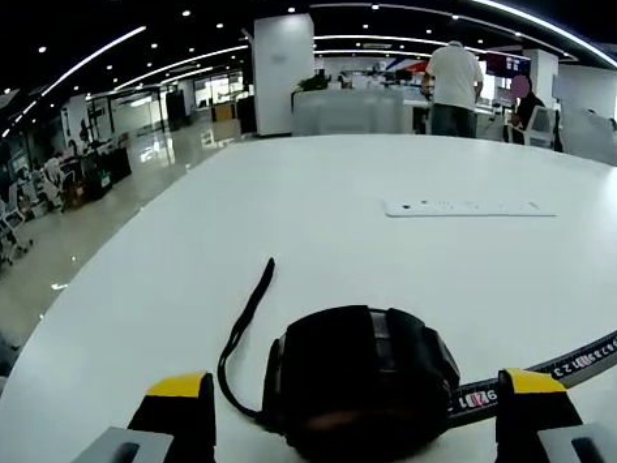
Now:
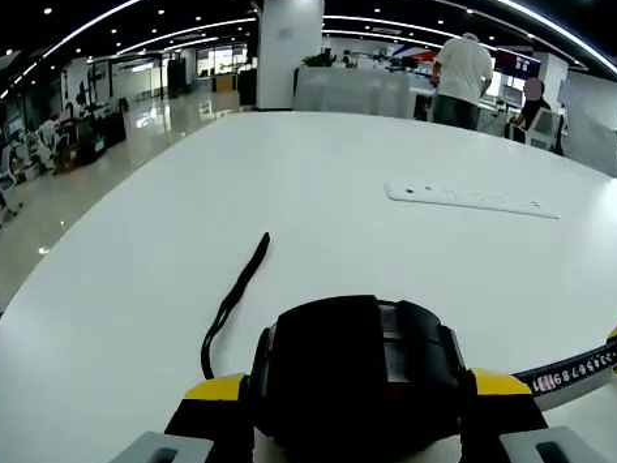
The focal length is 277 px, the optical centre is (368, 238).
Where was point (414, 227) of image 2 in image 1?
[412, 241]
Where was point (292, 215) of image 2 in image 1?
[296, 240]
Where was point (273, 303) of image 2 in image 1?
[281, 322]
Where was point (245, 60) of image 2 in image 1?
[242, 88]
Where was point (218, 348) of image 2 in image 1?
[233, 367]
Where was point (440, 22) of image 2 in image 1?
[428, 32]
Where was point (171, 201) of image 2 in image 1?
[180, 234]
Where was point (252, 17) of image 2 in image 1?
[244, 45]
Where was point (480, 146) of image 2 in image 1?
[476, 153]
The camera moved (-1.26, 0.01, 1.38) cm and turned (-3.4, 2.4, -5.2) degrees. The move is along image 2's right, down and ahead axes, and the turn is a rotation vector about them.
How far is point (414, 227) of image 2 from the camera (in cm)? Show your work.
Match in image 1: (412, 241)
Lens distortion: small
Without the rotation = (412, 241) rotated by (3.4, -2.4, 5.2) degrees = (401, 228)
Shift in x = 401 - 414 = -13 px
Pixels from centre = 401 - 368 = 33 px
Depth = (focal length × move right - pixels from centre × move ahead) / shift = (277 × (-1.26) - 33 × 1.38) / (-13) = (-349.02 - 45.54) / (-13) = -394.56 / (-13) = 30.4 cm
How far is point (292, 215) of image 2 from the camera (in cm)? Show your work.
Match in image 1: (296, 240)
Lens distortion: small
Without the rotation = (296, 240) rotated by (3.4, -2.4, 5.2) degrees = (284, 216)
Shift in x = 284 - 292 = -8 px, too small to triangulate
Depth ≈ 28.8 cm
